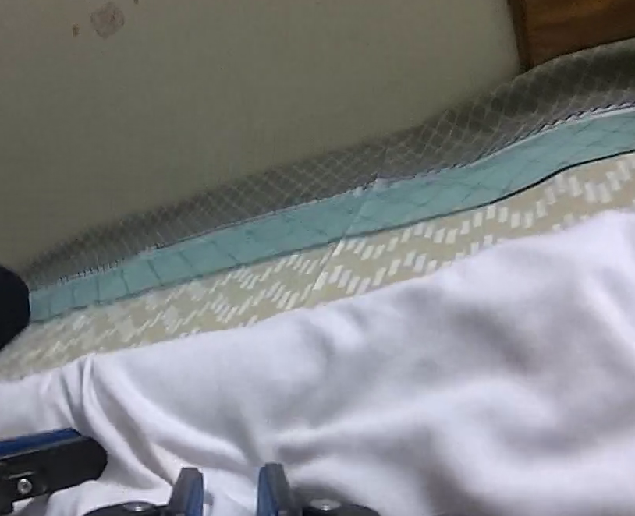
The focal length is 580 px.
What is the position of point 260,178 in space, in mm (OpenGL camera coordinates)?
(-48, 69, -504)

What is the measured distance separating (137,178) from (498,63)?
335mm

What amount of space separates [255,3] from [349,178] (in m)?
0.163

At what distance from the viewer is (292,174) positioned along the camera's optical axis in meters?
0.495

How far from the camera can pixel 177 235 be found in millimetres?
552

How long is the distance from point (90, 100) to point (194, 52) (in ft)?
0.388

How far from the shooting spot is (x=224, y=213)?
1.736ft

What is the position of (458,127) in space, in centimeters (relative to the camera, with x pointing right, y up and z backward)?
(11.0, 10.4, -44.1)

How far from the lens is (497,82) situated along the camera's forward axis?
418 millimetres

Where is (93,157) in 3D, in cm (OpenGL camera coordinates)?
(-21.3, 10.4, -53.5)

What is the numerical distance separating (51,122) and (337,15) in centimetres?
29.7

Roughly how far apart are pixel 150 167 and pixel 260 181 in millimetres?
107

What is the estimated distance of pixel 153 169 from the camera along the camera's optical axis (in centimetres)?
52.5

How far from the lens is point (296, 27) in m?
0.438

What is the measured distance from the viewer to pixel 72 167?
54.5 cm

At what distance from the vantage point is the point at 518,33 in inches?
15.49

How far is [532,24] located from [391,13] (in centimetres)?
10.4

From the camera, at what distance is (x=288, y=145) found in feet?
1.591
